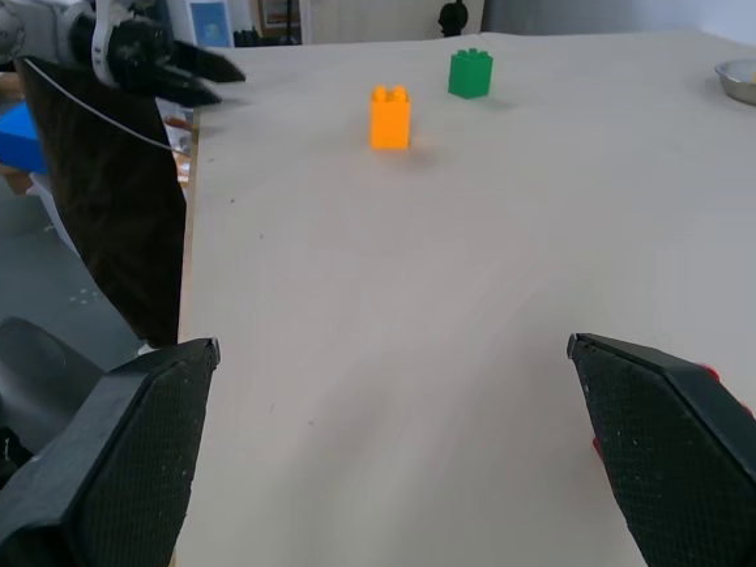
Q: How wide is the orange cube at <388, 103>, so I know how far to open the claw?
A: 3 centimeters
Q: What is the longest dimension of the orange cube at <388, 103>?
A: 4 centimeters
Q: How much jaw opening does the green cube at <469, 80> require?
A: 4 centimeters
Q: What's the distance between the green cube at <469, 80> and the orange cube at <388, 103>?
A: 16 centimeters
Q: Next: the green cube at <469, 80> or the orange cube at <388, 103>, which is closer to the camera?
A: the orange cube
